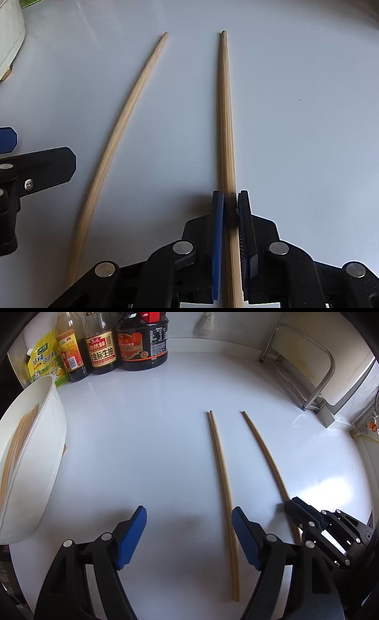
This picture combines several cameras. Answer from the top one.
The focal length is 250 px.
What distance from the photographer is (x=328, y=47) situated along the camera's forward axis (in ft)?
0.561

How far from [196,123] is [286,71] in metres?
0.078

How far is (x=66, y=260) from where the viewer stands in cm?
12.7

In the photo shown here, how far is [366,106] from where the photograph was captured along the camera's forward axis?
0.140m

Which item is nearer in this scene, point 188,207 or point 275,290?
point 275,290

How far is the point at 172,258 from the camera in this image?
0.241ft

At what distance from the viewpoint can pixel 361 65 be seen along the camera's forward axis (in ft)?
0.514

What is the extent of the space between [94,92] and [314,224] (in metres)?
0.182

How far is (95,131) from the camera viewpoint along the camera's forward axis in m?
0.166

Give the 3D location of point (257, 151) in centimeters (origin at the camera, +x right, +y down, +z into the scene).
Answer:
(3.9, -0.2, 13.9)

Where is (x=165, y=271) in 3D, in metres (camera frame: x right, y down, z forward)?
(-0.008, 0.035, 0.068)

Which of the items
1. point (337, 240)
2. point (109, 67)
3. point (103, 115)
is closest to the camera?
point (337, 240)

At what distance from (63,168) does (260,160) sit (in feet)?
0.354

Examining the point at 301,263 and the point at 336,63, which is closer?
the point at 301,263

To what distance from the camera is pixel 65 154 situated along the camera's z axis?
11.7 cm

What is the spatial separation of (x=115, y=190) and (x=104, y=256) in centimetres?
4.0

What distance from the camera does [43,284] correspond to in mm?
121

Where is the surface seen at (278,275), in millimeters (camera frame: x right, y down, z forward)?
(27, 39, 68)

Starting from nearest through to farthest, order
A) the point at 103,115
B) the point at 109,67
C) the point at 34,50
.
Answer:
the point at 103,115 < the point at 109,67 < the point at 34,50

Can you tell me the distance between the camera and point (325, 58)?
16.5 centimetres

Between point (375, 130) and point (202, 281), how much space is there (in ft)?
0.480

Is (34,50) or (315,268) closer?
(315,268)

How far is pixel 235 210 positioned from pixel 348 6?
0.261m
